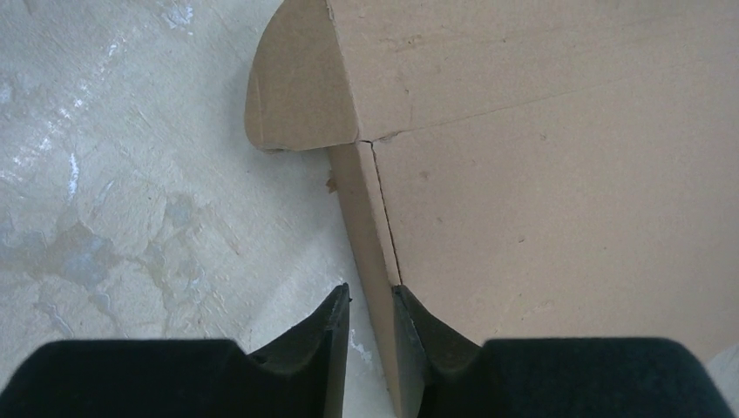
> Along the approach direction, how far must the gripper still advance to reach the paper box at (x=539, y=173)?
4 centimetres
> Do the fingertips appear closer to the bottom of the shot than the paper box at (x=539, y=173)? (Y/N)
Y
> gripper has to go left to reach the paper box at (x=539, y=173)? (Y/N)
N
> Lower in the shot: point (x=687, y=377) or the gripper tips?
point (x=687, y=377)
